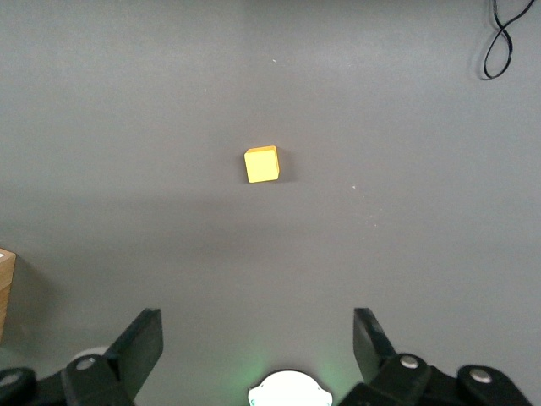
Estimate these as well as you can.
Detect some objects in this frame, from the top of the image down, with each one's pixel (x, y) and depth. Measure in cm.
black cable: [502, 30]; 50.5 cm
yellow cube: [262, 164]; 53.7 cm
wooden block: [8, 259]; 66.6 cm

